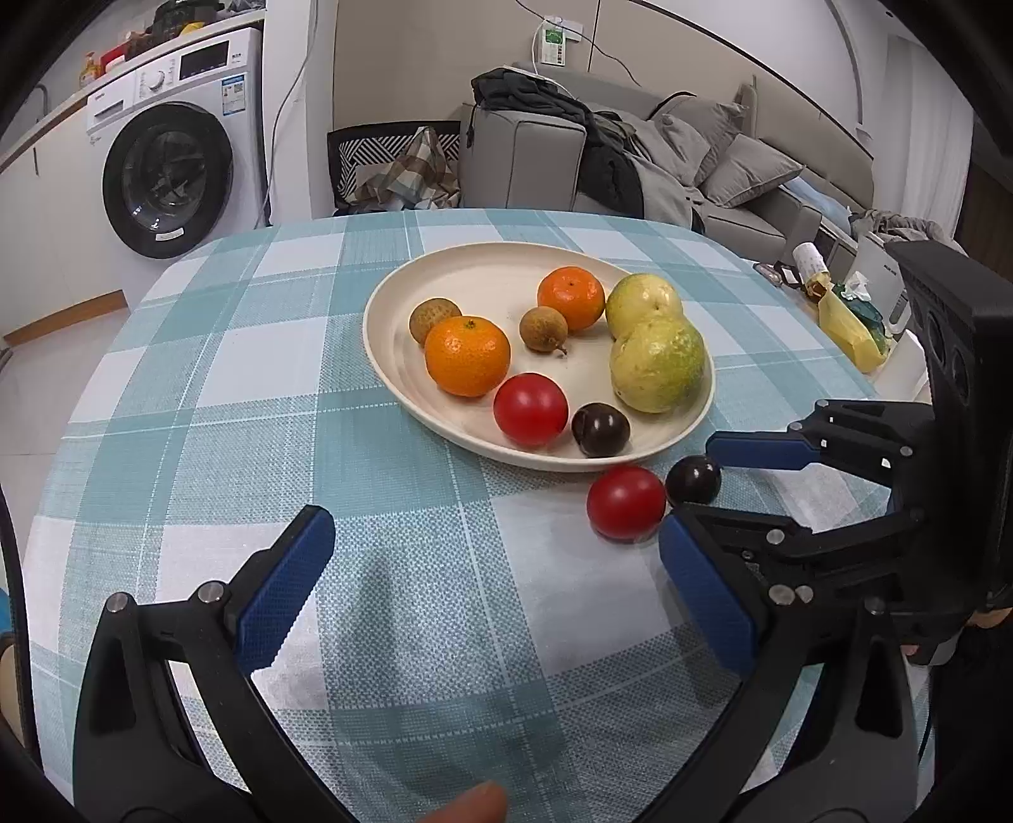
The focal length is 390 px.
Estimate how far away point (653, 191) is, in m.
0.885
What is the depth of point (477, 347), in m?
0.170
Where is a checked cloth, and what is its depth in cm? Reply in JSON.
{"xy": [469, 638], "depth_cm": 11.6}
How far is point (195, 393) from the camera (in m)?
0.176
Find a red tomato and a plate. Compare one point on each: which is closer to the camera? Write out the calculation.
Red tomato: at (529, 407), depth ≈ 15.7 cm
Plate: at (494, 281), depth ≈ 26.7 cm
Compare the depths: 15.7 < 26.7
Closer: red tomato
